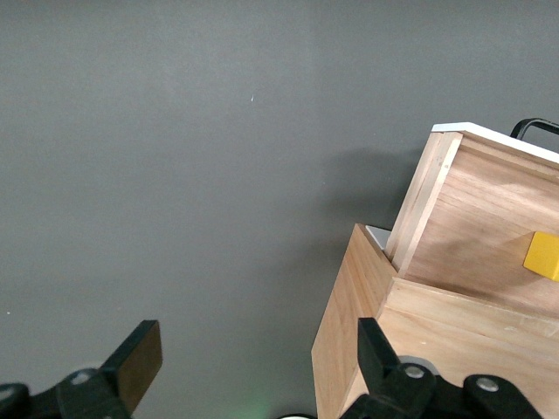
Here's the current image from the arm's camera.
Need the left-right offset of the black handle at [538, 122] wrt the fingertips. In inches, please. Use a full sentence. For the fingers to line up with the black handle at [538, 122], the hand should shift 11.5 in right.
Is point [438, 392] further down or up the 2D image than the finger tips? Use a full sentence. Point [438, 392] is further down in the 2D image.
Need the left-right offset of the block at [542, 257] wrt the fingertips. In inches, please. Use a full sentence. For the fingers to line up with the block at [542, 257], the hand should shift 12.7 in right.
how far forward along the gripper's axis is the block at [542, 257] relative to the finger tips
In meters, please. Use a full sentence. The along-axis distance from the fingertips to the block at [542, 257] works out to 0.237 m.
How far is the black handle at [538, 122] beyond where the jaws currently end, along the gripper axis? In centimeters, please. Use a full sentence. In the gripper's forward direction, the gap from the tips to the black handle at [538, 122] measures 21.8 cm.
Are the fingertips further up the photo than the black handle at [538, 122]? No.
